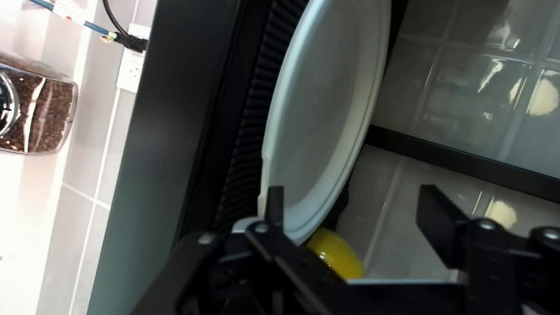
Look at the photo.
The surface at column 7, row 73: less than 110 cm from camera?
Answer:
Yes
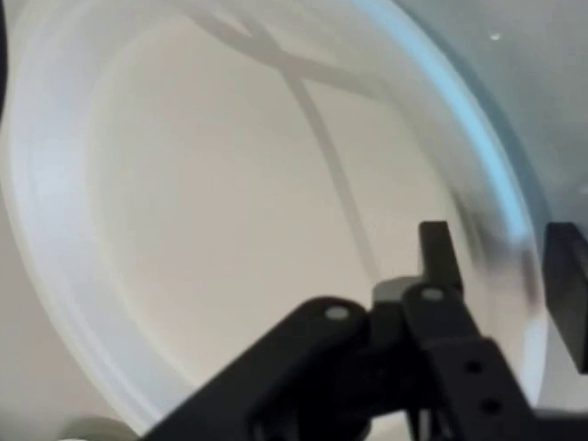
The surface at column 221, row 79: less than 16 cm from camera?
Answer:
No
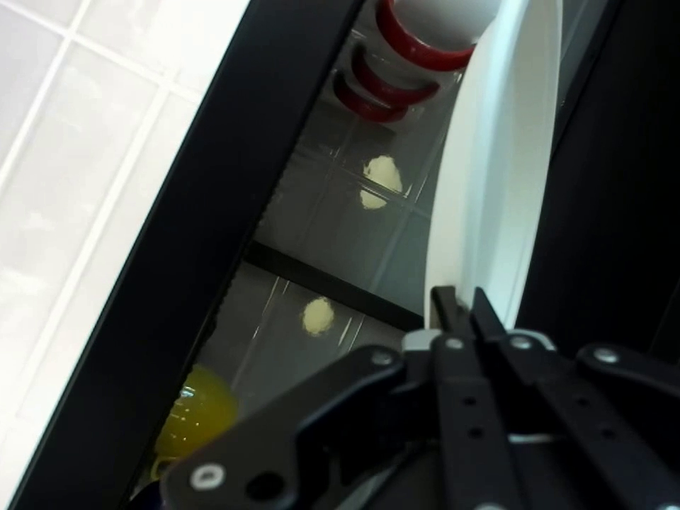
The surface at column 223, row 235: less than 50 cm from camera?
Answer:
Yes
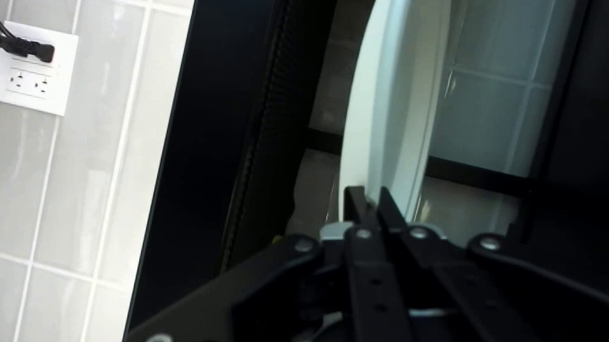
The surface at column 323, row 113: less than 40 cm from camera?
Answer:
No
